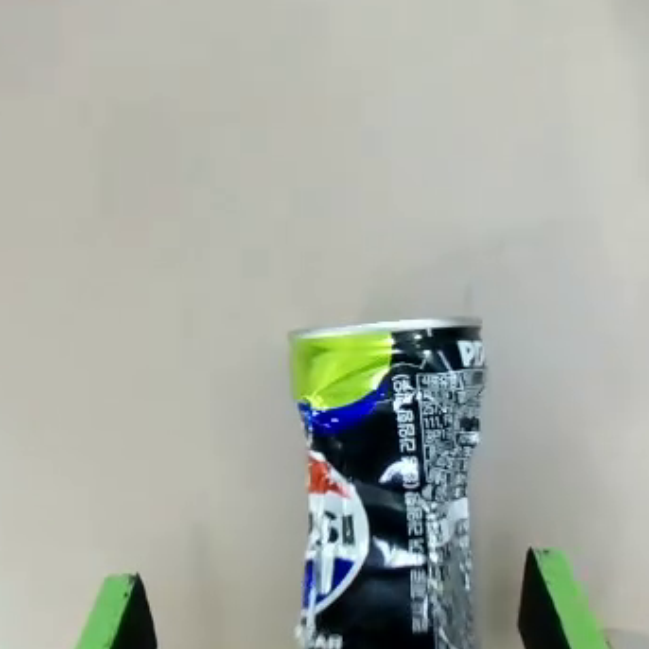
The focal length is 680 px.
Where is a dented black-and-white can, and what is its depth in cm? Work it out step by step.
Position in the image: (392, 528)
Endpoints: (306, 533), (469, 529)
Apparent size = √((469 - 306)² + (533 - 529)²) = 163 px
Actual size ≈ 3.9 cm
Depth = focal length · actual size / apparent size = 680 · 3.9 / 163 = 16.3 cm
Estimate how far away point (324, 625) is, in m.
0.16
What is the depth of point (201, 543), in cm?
21.0
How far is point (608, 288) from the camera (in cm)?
17.6
